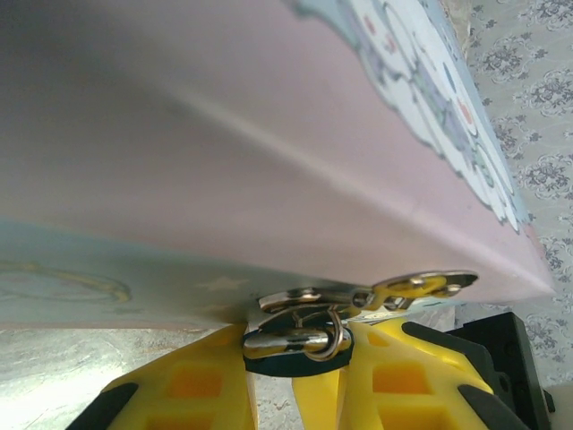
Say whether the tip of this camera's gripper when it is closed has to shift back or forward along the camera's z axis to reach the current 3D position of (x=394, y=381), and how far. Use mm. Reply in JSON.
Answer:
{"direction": "back", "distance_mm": 23}

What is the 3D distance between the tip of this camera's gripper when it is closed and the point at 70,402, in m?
0.09

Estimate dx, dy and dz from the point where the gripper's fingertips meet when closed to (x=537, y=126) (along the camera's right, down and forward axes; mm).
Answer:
(340, -154, 377)

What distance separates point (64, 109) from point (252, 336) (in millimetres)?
55

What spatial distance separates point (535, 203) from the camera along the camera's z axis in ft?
1.55

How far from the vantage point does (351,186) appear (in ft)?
0.15

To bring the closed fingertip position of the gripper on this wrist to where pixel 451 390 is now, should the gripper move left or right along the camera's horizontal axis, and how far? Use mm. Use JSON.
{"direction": "right", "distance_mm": 27}

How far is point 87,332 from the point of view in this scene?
0.13 meters

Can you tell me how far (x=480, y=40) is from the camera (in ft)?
1.68

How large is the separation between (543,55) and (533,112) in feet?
0.25

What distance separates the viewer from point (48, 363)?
117mm

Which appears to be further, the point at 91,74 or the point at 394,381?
the point at 394,381

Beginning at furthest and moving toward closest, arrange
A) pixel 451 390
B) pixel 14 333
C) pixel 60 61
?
pixel 14 333 > pixel 451 390 > pixel 60 61

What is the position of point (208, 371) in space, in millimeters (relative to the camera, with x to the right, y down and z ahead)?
(-15, 31, 70)

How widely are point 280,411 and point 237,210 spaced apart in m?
0.20

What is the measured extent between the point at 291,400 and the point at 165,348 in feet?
0.34

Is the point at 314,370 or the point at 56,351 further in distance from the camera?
the point at 56,351

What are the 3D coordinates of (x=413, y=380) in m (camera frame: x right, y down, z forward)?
(0.025, 0.032, 0.068)

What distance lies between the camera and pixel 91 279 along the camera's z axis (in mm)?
61

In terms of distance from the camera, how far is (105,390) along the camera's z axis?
2.39 inches

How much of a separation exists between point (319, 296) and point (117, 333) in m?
0.10

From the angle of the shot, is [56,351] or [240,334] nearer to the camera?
[240,334]

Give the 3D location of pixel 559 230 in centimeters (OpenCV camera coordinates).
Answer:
(36.1, 2.0, 45.7)

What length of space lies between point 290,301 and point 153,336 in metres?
0.10

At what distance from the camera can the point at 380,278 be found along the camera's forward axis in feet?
0.25

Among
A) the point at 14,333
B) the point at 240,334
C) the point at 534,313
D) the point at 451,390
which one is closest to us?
the point at 451,390

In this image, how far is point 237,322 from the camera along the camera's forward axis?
98 millimetres
